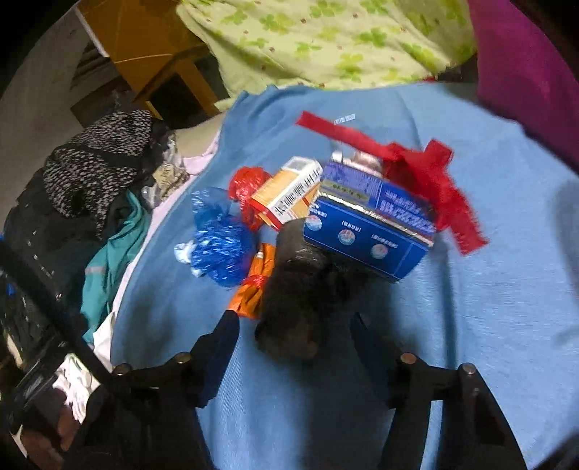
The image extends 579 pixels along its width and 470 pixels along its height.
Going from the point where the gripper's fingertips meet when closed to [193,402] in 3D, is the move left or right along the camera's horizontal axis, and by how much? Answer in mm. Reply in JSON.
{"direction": "left", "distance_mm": 36}

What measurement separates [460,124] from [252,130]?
0.46 metres

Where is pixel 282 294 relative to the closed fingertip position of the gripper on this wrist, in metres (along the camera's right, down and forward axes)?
(-0.008, -0.013, 0.001)

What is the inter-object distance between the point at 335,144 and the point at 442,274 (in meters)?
0.26

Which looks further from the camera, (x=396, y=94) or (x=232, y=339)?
(x=396, y=94)

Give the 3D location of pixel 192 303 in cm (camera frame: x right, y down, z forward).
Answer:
(-11.7, 5.7, 23.5)

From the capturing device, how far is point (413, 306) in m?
0.13

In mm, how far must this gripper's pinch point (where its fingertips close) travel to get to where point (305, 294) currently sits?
15

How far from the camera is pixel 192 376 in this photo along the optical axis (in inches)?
2.59

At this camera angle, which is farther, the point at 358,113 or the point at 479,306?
the point at 358,113

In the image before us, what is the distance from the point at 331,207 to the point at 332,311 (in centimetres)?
8.2

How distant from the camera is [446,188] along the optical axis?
96 mm

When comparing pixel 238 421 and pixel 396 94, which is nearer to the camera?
pixel 238 421

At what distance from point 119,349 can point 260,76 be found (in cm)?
101.9

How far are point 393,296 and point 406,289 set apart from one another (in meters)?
0.01

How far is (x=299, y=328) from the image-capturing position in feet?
0.39

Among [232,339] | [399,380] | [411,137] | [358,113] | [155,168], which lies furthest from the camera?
[155,168]

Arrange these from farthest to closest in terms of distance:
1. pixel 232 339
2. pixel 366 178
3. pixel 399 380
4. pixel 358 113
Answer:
pixel 358 113 → pixel 366 178 → pixel 232 339 → pixel 399 380

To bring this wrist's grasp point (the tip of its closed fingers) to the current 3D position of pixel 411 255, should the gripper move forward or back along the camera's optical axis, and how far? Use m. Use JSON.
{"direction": "back", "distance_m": 0.021}

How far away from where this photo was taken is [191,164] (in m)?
0.62

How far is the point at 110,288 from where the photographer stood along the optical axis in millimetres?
401

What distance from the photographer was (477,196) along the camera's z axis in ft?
0.47

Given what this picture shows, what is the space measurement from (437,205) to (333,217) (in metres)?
0.06

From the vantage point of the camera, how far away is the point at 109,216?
16.72 inches

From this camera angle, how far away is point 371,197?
0.363 feet

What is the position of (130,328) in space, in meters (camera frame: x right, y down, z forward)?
(-0.270, 0.122, 0.281)

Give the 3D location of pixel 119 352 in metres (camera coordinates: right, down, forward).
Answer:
(-0.301, 0.169, 0.268)
